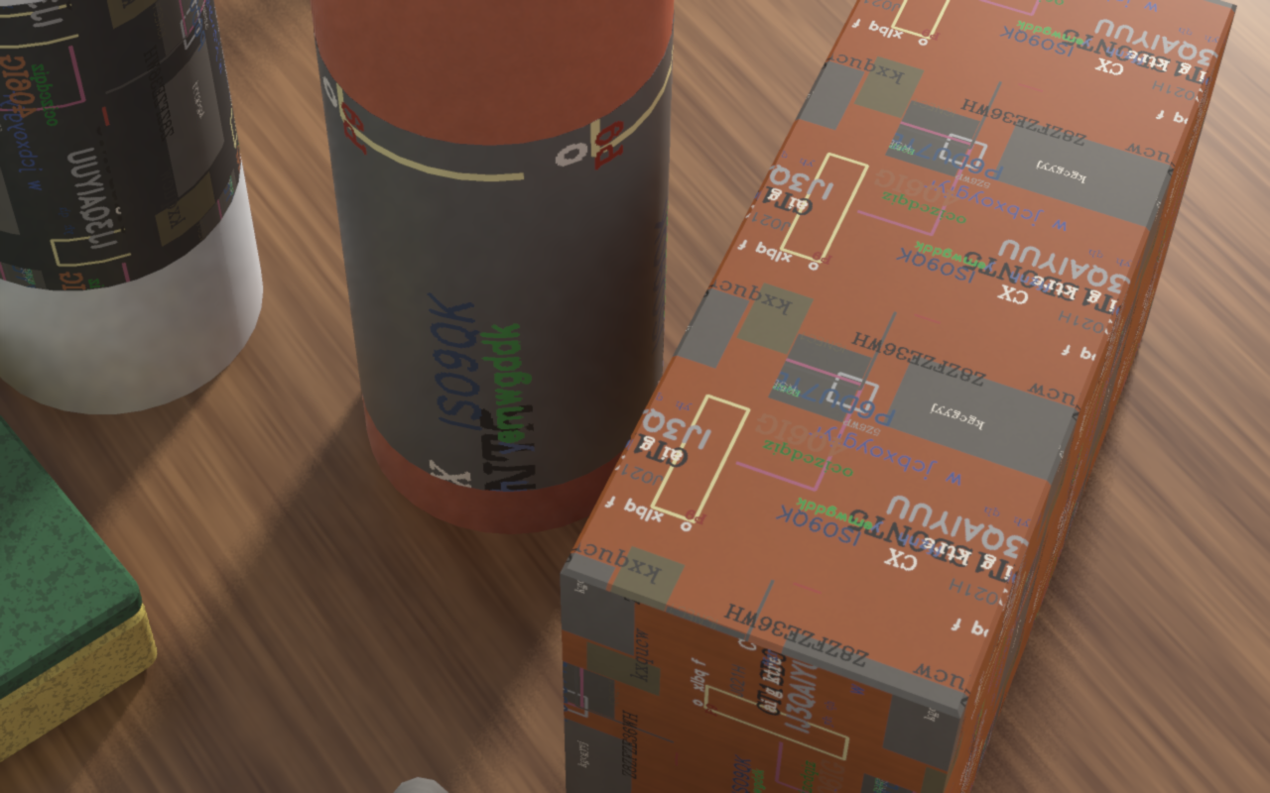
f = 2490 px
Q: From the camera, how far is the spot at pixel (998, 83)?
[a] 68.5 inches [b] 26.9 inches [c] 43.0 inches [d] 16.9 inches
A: d
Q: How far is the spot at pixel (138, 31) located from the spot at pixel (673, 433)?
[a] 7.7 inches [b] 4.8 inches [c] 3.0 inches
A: b
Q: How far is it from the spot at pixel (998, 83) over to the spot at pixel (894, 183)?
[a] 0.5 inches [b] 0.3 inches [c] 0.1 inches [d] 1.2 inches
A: d
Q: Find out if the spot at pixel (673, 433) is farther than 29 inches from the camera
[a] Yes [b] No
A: b
